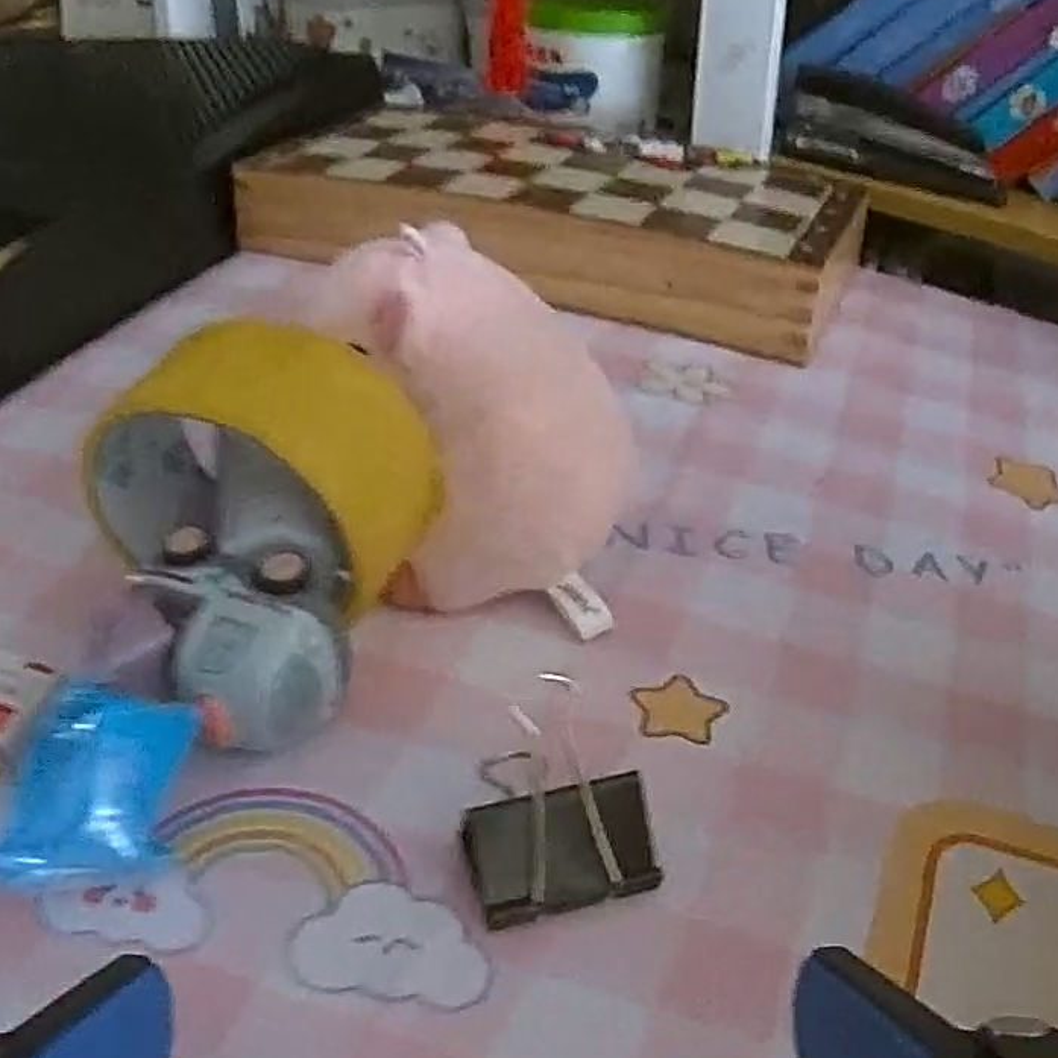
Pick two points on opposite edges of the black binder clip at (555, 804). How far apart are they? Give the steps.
True size ≈ 4.2 cm
Edge pixels: (462, 830), (641, 782)
Size in pixels = √((641 - 462)² + (830 - 782)²) = 185 px
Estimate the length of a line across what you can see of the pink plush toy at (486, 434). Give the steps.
True size ≈ 10.6 cm
Edge pixels: (427, 226), (531, 589)
Size in pixels = √((531 - 427)² + (589 - 226)²) = 378 px
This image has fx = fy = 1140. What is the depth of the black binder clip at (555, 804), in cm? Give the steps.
Distance = focal length · true size / size in pixels = 1140 · 4.2 / 185 = 25.9 cm
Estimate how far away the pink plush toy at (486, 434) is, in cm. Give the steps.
Distance = focal length · true size / size in pixels = 1140 · 10.6 / 378 = 32.0 cm
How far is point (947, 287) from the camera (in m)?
0.562
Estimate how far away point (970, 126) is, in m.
0.538
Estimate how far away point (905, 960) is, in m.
0.243
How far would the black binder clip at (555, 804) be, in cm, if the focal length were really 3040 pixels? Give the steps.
Distance = focal length · true size / size in pixels = 3040 · 4.2 / 185 = 69.0 cm
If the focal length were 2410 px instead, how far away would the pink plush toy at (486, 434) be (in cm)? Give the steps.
Distance = focal length · true size / size in pixels = 2410 · 10.6 / 378 = 67.6 cm
